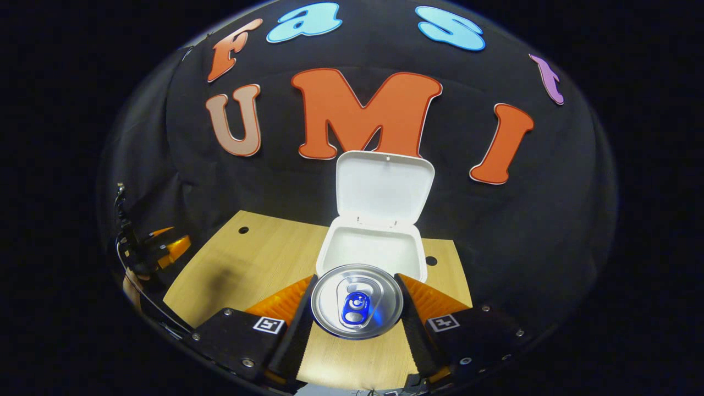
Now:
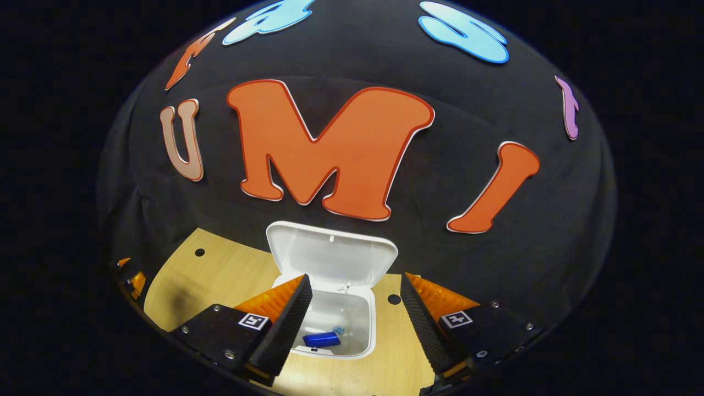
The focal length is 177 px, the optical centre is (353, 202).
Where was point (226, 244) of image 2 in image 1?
[270, 220]
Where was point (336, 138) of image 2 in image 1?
[378, 105]
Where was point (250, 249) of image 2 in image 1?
[294, 222]
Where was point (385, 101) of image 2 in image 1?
[408, 80]
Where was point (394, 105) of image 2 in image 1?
[414, 82]
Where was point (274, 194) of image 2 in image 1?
[329, 153]
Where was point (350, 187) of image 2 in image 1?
[391, 140]
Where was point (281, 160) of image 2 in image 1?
[338, 123]
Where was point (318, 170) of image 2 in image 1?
[367, 129]
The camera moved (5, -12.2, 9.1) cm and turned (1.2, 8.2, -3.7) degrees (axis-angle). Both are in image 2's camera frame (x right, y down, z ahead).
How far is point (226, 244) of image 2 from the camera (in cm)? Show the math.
Same point in image 1: (270, 220)
Lens distortion: too large to triangulate
Estimated depth ≈ 56.2 cm
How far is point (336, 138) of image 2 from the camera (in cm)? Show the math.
Same point in image 1: (378, 105)
Lens distortion: too large to triangulate
Estimated depth ≈ 25.6 cm
